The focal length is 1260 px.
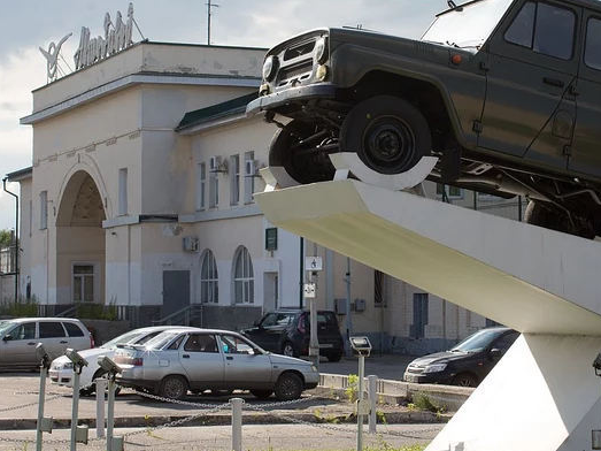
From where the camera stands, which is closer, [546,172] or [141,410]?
[546,172]

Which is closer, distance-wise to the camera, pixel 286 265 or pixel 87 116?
pixel 286 265

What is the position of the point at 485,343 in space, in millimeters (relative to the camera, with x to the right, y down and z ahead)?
(3835, 2442, 26022)

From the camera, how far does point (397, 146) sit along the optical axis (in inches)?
424

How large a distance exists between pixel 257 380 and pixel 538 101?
14.8m

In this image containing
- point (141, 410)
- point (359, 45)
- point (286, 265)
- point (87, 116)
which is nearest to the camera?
point (359, 45)

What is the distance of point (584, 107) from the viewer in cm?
1171

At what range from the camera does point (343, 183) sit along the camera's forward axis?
10333mm

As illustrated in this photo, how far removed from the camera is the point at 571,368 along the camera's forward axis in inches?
482

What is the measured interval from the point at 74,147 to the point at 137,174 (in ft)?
26.9

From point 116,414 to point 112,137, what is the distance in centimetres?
3398

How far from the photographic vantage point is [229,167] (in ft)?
160

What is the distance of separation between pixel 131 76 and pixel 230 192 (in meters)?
6.46

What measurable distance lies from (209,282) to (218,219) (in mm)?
2981

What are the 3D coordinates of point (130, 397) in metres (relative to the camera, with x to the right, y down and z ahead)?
(-3.40, 3.44, 25.49)

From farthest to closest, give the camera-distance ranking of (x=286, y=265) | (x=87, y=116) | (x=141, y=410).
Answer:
(x=87, y=116)
(x=286, y=265)
(x=141, y=410)

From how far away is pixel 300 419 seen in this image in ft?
72.0

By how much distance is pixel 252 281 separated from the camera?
4778 centimetres

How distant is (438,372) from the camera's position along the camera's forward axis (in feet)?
83.6

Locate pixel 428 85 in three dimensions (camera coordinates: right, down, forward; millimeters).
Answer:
(1120, -1227, 11008)

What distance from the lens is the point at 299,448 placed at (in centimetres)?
1699

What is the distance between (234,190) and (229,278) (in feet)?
11.3

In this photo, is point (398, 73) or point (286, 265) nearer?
point (398, 73)
